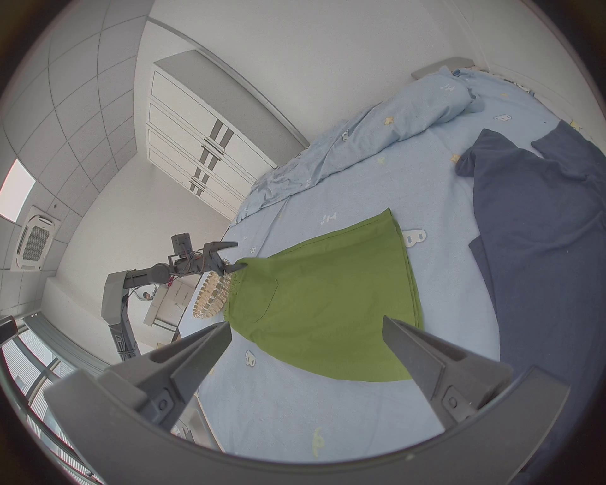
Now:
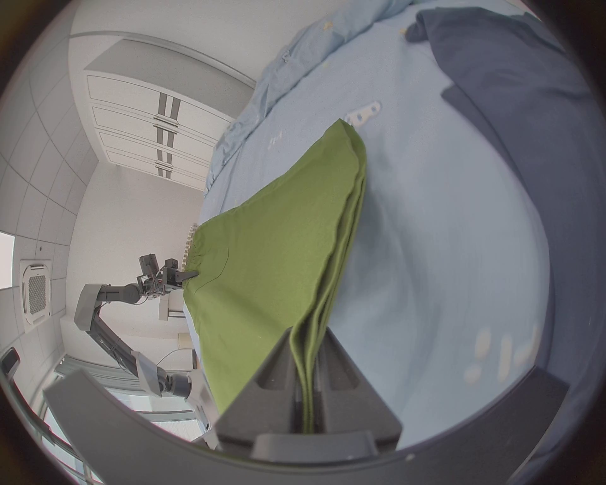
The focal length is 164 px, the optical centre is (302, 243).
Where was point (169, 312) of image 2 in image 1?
[155, 319]
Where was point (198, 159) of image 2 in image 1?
[232, 189]
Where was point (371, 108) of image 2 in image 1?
[418, 234]
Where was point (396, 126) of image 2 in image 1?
[434, 259]
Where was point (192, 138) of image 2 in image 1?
[233, 170]
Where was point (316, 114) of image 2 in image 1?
[372, 215]
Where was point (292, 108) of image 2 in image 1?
[347, 193]
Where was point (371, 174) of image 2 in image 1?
[412, 290]
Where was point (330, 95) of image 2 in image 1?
[386, 201]
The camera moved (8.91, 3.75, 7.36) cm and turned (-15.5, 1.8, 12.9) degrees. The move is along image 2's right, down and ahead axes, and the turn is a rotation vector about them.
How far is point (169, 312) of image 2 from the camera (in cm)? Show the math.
Match in image 1: (155, 319)
Lens distortion: too large to triangulate
Depth ≈ 254.6 cm
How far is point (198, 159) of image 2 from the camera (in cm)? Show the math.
Match in image 1: (232, 189)
Lens distortion: too large to triangulate
Depth ≈ 151.3 cm
